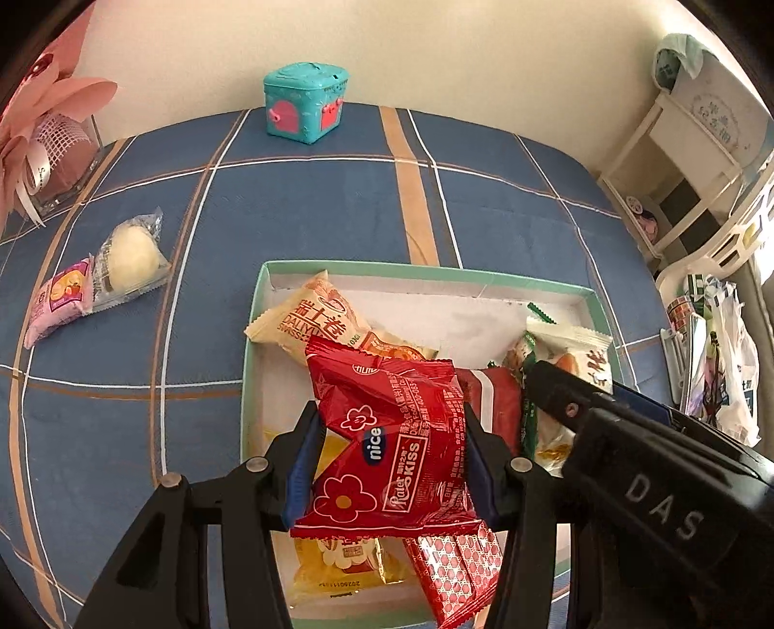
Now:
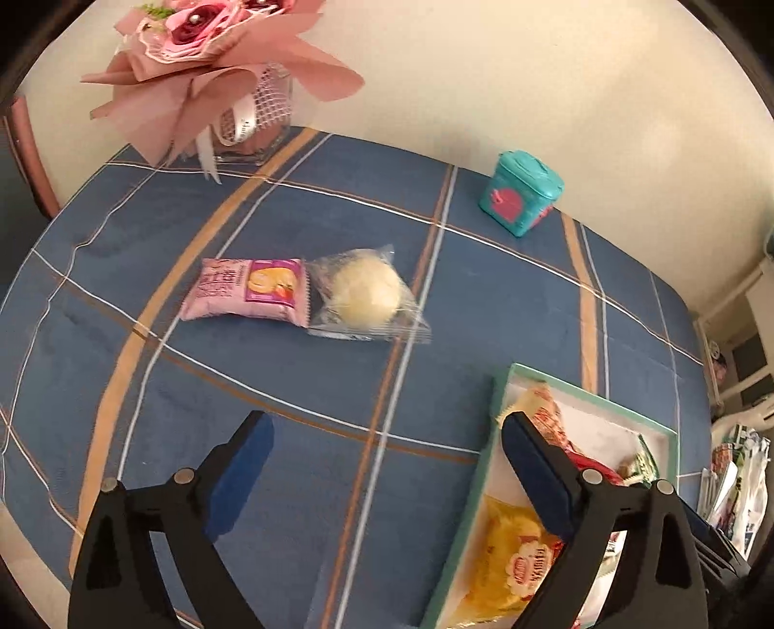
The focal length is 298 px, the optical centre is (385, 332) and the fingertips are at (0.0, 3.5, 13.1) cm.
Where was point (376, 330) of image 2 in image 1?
[130, 288]
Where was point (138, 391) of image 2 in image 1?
[22, 423]
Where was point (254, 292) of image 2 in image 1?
[54, 301]
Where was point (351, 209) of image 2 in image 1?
[138, 193]
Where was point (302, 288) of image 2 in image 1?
[88, 280]
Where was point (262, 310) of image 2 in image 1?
[64, 313]
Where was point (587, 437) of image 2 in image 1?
[432, 323]
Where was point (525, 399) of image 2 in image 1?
[293, 299]
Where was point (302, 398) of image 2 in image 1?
[104, 376]
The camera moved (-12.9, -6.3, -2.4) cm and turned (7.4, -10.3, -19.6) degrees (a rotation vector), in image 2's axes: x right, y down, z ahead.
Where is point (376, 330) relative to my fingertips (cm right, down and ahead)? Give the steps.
Match in image 1: (130, 288)
Lens distortion: too large to triangulate
Depth by eye ≈ 21.7 cm
Right of the camera = (x - centre x) × depth / focal length = (376 - 385) × 21.7 / 298 = -0.7 cm
Down from the camera = (y - centre y) × depth / focal length = (330 - 332) × 21.7 / 298 = -0.1 cm
From the fingertips = (right, down, depth) - fingertips = (-0.7, -0.1, 21.7) - (0.0, 3.5, 13.1) = (-0.7, -3.6, 8.6) cm
Is that point where the fingertips would close? no
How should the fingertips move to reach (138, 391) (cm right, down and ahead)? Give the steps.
Match in image 1: (22, 423)
Lens distortion: too large to triangulate
Depth by eye ≈ 17.7 cm
Right of the camera ≈ -20.2 cm
Down from the camera ≈ 4.8 cm
From the fingertips = (right, down, depth) - fingertips = (-20.2, 4.8, 17.7) - (0.0, 3.5, 13.1) = (-20.2, 1.3, 4.6) cm
Is that point where the fingertips would close? no
